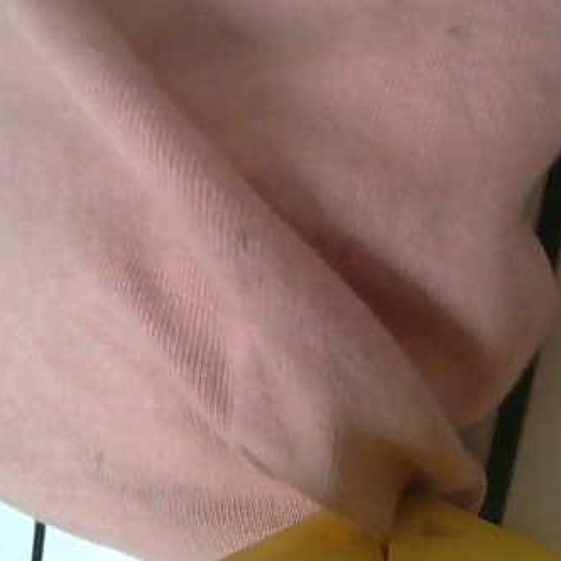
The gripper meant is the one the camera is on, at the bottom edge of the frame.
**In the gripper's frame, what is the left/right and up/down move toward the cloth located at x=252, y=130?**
0.022 meters to the left, then 0.046 meters up.

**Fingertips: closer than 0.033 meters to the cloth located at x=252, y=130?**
No.

